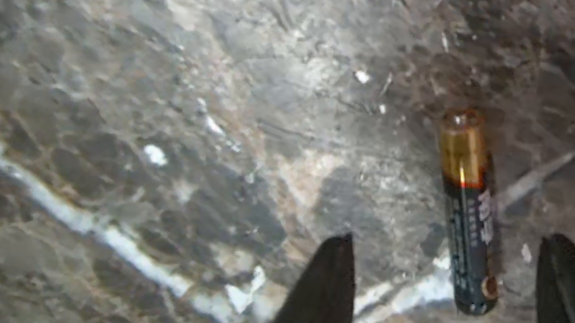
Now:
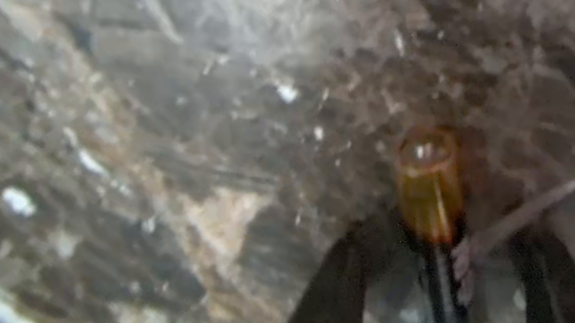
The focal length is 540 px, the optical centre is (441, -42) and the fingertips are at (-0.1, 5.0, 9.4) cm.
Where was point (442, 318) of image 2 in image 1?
[468, 252]
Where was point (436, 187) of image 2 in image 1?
[469, 143]
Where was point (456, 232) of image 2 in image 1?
[482, 183]
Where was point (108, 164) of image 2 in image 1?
[226, 127]
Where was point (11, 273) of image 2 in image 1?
[140, 215]
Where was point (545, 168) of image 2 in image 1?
[547, 143]
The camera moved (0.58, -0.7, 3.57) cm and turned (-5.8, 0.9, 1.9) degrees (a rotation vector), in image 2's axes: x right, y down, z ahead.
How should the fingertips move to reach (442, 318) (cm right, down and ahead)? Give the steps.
Same point in image 1: (468, 252)
Lens distortion: small
Corrected for the turn = (468, 252) rotated by (5.8, -0.9, -1.9) degrees = (467, 184)
Disparity in y = 184 - 318 = -134 px
Pixels from centre = 184 - (-42) = 226 px
Depth = (focal length * move down - pixels from centre * move ahead) / disparity = (540 * (-0.7) - 226 * 3.57) / (-134) = (-378 - 806.82) / (-134) = -1184.82 / (-134) = 8.8 cm
Right of the camera ~ 0.0 cm
Down from the camera ~ 5.5 cm
From the fingertips = (right, down, depth) - fingertips = (0.0, 5.5, 8.8) - (-0.1, 5.0, 9.4) = (0.1, 0.5, -0.6) cm
Would closing now pinch that exact spot? yes
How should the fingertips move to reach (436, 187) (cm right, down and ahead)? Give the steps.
Same point in image 1: (469, 143)
Lens distortion: small
Corrected for the turn = (469, 143) rotated by (5.8, -0.9, -1.9) degrees = (465, 83)
Disparity in y = 83 - 187 = -104 px
Pixels from centre = 83 - (-42) = 125 px
Depth = (focal length * move down - pixels from centre * move ahead) / disparity = (540 * (-0.7) - 125 * 3.57) / (-104) = (-378 - 446.25) / (-104) = -824.25 / (-104) = 7.9 cm
Right of the camera ~ -0.1 cm
Down from the camera ~ 3.1 cm
From the fingertips = (right, down, depth) - fingertips = (-0.1, 3.1, 7.9) - (-0.1, 5.0, 9.4) = (0.0, -1.9, -1.5) cm
Would closing now pinch that exact spot? no
